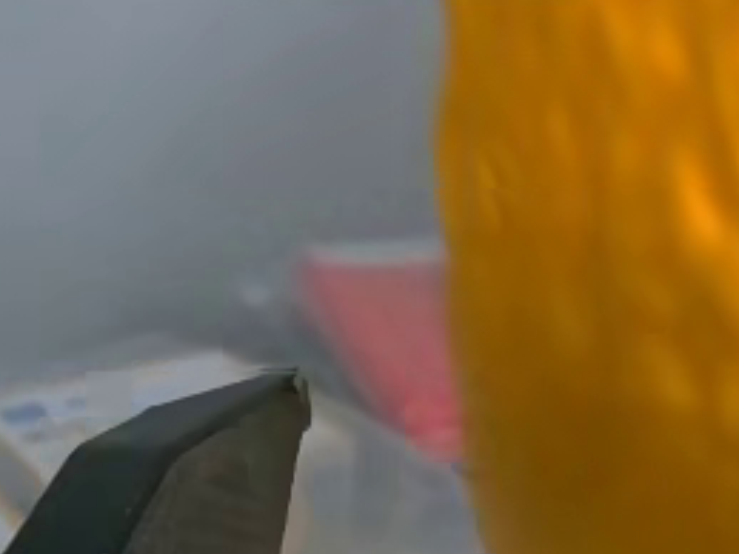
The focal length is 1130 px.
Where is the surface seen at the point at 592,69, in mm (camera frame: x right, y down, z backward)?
(14, -13, -72)

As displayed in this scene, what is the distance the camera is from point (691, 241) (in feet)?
0.225

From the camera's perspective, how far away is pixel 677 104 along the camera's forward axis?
0.226 feet

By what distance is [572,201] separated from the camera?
7.4 cm

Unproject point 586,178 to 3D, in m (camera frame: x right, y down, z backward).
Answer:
(0.014, -0.006, -0.073)

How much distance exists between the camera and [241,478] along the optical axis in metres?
0.088

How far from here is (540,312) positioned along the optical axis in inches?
3.09

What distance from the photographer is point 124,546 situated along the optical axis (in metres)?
0.071

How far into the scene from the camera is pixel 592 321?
0.245ft

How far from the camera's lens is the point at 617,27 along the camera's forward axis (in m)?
0.071

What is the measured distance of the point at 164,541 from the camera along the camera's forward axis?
7.6cm

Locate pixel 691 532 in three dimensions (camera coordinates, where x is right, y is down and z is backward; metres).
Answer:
(0.022, 0.018, -0.074)
